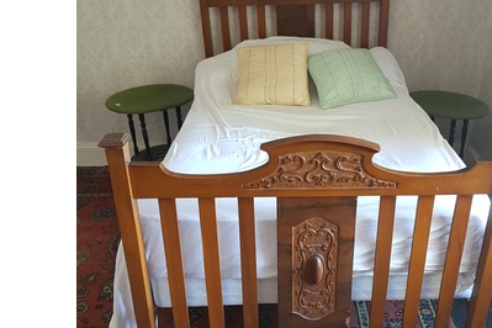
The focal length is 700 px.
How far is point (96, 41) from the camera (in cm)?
410.5
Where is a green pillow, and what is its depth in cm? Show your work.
Location: (348, 78)
Edges: (308, 69), (391, 86)
Apparent size = sqrt((391 - 308)^2 + (86 - 69)^2) = 85 px
True size ≈ 43.3 cm
Distance from the camera = focal length * true size / apparent size = 700 * 43.3 / 85 = 356.6 cm
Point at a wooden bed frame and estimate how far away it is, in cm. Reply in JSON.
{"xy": [310, 223], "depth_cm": 247.7}
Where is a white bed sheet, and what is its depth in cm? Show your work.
Location: (243, 152)
Edges: (121, 248), (454, 152)
Apparent size = sqrt((454 - 121)^2 + (248 - 152)^2) = 347 px
True size ≈ 151.0 cm
Distance from the camera = focal length * true size / apparent size = 700 * 151.0 / 347 = 304.6 cm
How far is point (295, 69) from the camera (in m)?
3.645
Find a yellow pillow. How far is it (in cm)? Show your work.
Location: (273, 75)
Edges: (238, 79), (307, 72)
Apparent size = sqrt((307 - 238)^2 + (79 - 72)^2) = 69 px
True size ≈ 35.9 cm
Distance from the camera = focal length * true size / apparent size = 700 * 35.9 / 69 = 364.2 cm
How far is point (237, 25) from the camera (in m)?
4.076
